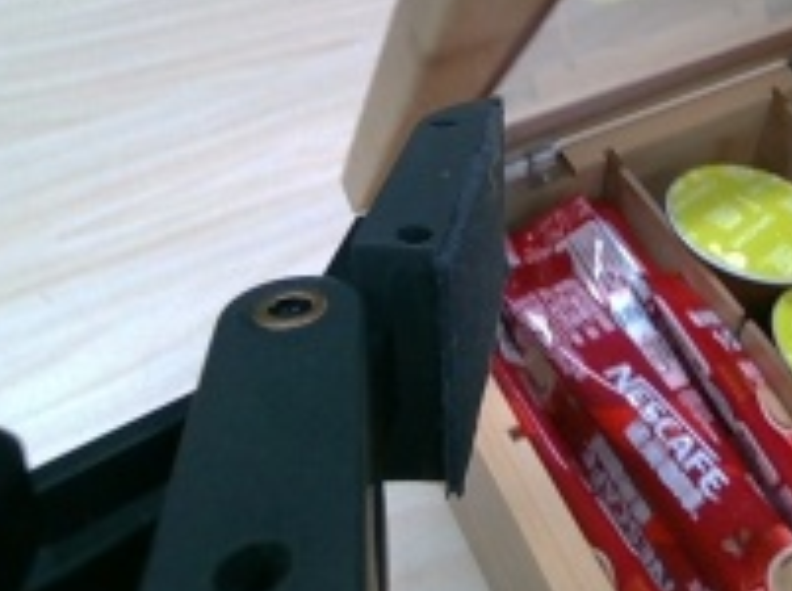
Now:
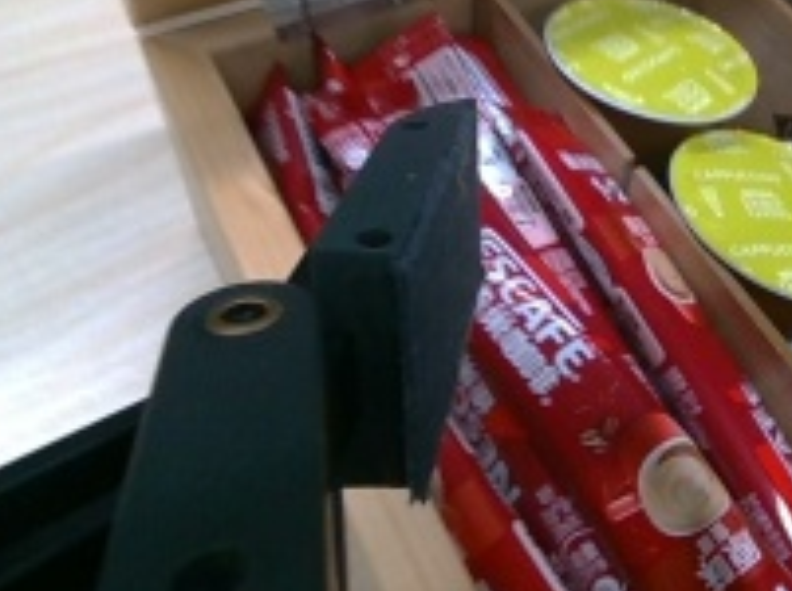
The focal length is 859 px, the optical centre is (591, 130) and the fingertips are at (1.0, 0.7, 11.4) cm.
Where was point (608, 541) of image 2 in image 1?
out of view
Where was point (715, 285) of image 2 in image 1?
out of view
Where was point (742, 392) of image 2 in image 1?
out of view
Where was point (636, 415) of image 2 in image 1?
[762, 528]
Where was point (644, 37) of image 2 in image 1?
[745, 206]
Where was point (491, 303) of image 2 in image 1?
[648, 439]
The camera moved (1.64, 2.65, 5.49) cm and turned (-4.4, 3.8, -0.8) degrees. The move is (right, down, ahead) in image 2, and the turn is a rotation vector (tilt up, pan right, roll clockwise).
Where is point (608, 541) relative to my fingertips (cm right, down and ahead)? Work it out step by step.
Match in image 1: out of view, so can't triangulate
Estimated depth ≈ 13.7 cm
Right of the camera = (x - centre x) × depth / focal length = (608 - 591) × 13.7 / 859 = 0.3 cm
Down from the camera = (y - centre y) × depth / focal length = (541 - 130) × 13.7 / 859 = 6.6 cm
Offset = (right, down, depth) - fingertips = (0.3, 6.6, 13.7) - (1.0, 0.7, 11.4) = (-0.7, 5.9, 2.3) cm
Between the fingers? no
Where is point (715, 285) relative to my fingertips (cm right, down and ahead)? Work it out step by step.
Match in image 1: out of view, so can't triangulate
Estimated depth ≈ 16.8 cm
Right of the camera = (x - centre x) × depth / focal length = (715 - 591) × 16.8 / 859 = 2.4 cm
Down from the camera = (y - centre y) × depth / focal length = (285 - 130) × 16.8 / 859 = 3.0 cm
Offset = (right, down, depth) - fingertips = (2.4, 3.0, 16.8) - (1.0, 0.7, 11.4) = (1.4, 2.3, 5.4) cm
Between the fingers? no
